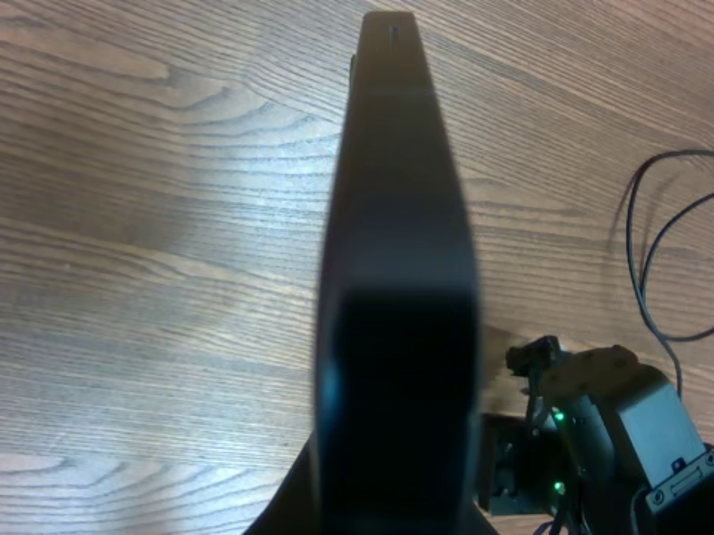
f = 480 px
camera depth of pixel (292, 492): 62 mm
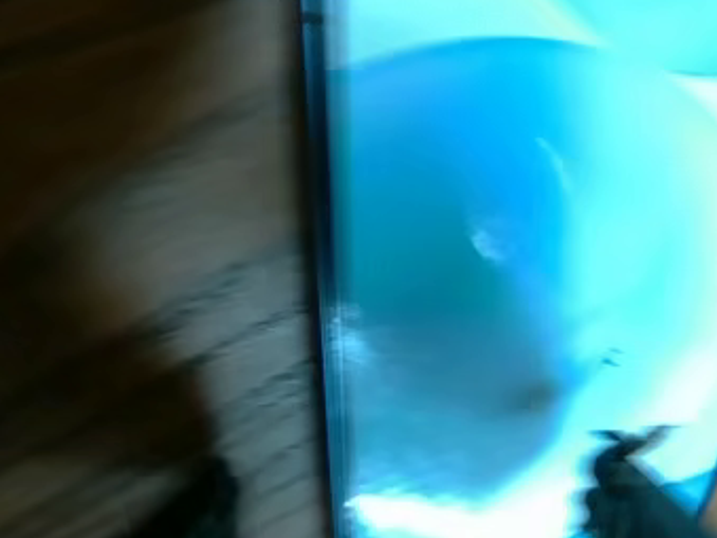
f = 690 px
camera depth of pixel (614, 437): 106 mm
